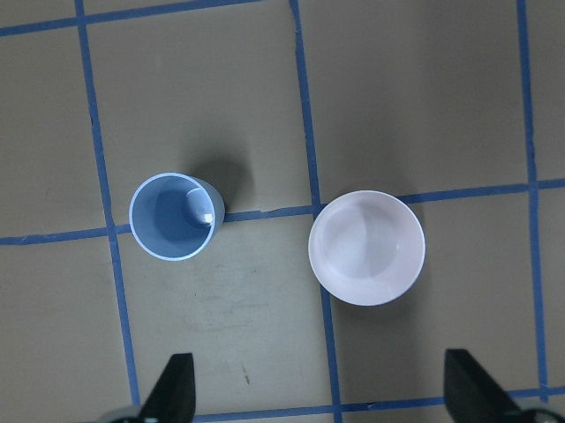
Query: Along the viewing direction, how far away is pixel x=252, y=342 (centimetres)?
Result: 48.4 cm.
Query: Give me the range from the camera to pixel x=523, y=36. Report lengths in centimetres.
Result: 43.8 cm.
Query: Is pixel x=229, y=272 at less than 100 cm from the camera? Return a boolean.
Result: True
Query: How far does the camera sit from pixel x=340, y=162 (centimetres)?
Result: 46.0 cm.
